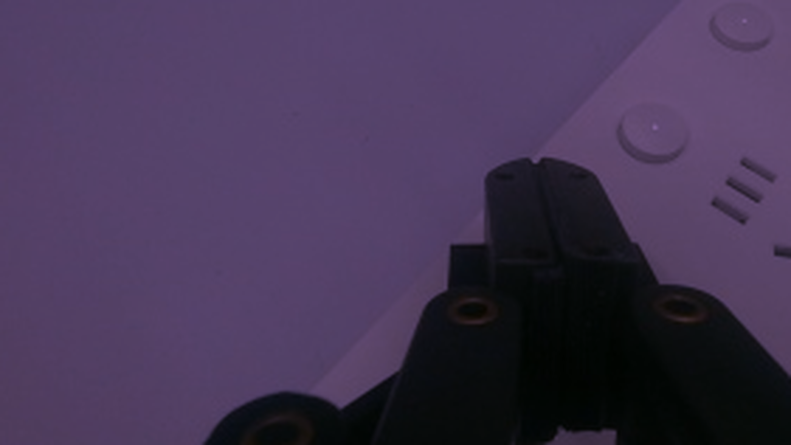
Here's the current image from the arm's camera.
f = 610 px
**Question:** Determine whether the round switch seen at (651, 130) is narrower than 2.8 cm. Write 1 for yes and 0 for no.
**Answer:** 1

